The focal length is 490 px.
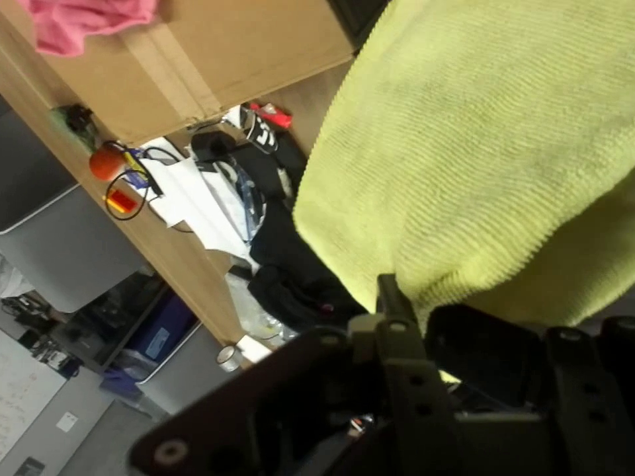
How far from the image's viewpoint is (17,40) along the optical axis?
1005mm

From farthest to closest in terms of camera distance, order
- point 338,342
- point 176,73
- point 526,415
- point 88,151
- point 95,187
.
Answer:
point 95,187 → point 88,151 → point 176,73 → point 338,342 → point 526,415

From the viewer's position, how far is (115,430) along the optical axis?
3.678 meters

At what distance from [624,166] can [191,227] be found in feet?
3.807

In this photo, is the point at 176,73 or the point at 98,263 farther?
the point at 98,263

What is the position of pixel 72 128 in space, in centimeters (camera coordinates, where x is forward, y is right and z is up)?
(104.3, -52.3, 23.4)

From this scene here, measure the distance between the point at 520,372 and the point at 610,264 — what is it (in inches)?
3.00

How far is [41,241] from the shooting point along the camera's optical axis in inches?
54.91

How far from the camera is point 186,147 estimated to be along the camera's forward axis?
0.976 meters

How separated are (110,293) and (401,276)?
12.662ft

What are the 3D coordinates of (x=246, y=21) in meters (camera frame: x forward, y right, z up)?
(0.363, -0.053, 0.161)

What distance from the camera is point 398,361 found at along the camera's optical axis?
0.105 meters

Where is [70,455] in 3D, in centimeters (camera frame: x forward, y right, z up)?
(362.3, -183.8, -161.9)

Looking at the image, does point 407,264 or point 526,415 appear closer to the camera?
point 526,415

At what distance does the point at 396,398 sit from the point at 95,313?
162.01 inches

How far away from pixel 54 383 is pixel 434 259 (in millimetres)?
3991

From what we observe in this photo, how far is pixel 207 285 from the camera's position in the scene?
1.529 meters

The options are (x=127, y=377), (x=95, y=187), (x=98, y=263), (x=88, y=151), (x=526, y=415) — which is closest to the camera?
(x=526, y=415)

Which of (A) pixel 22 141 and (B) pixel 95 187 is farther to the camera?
(A) pixel 22 141

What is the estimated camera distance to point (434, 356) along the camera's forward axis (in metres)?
0.145

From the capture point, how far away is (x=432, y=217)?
0.152 m

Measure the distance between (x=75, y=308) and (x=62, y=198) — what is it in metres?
0.371

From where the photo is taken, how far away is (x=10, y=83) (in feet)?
3.775
